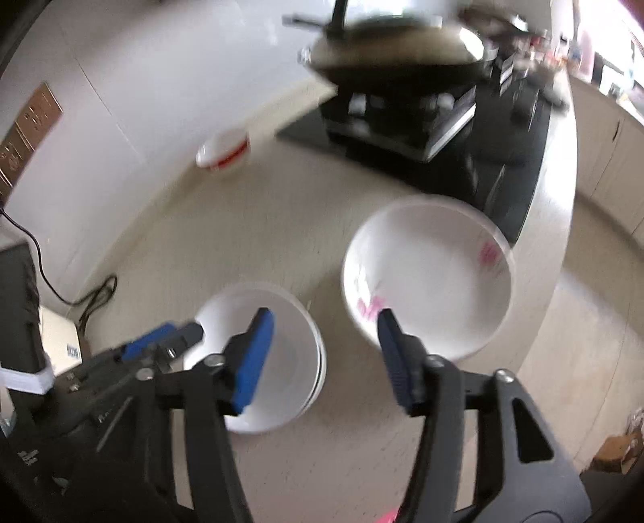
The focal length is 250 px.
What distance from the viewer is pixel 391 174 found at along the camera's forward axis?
29.8 cm

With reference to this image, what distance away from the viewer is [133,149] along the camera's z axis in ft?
0.99

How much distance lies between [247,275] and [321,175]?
0.577 ft

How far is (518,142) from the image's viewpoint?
277mm

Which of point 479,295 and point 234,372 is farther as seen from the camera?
point 479,295

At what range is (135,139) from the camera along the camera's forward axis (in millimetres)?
296

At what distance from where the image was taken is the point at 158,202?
0.38 meters

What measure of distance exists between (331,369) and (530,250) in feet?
0.79

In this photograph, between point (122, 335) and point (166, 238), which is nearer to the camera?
point (122, 335)

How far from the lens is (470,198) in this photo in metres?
0.25

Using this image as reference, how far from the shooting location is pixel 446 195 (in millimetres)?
260

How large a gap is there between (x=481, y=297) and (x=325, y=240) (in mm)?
176

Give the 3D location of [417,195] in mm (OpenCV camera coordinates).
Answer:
(111, -73, 274)

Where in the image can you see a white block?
(60, 340)

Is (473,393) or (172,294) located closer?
(473,393)

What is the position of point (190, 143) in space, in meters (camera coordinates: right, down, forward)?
(-0.246, -0.209, 0.373)

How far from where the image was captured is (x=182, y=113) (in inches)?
13.05

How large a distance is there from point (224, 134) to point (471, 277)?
46.1cm
